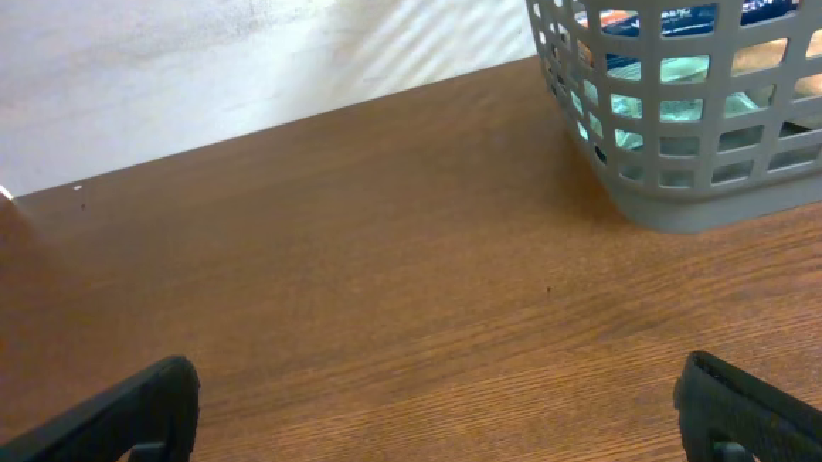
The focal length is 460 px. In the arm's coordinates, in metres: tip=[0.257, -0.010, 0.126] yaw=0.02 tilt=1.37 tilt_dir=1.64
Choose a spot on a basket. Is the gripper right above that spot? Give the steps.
Basket: pixel (729, 84)
Spot straight below the gripper: below the image
Offset right in the image ~ 0.127 m
Offset up in the image ~ 0.156 m
Image right, in the arm's axes = (cos(yaw), sin(yaw)) = (cos(0.02), sin(0.02)) = (1.000, 0.020)
Image up, in the arm's axes = (-sin(yaw), cos(yaw)) = (-0.020, 1.000)
Move = offset right * image right + offset up * image up = 0.127 * (1.000, 0.020) + 0.156 * (-0.020, 1.000) = (0.124, 0.159) m
New position = tip + move = (0.257, -0.010) + (0.124, 0.159) = (0.381, 0.149) m
Distance to move = sqrt(0.124**2 + 0.159**2) = 0.202 m
Lined up (within 0.02 m)? 0.202 >= 0.02, so no
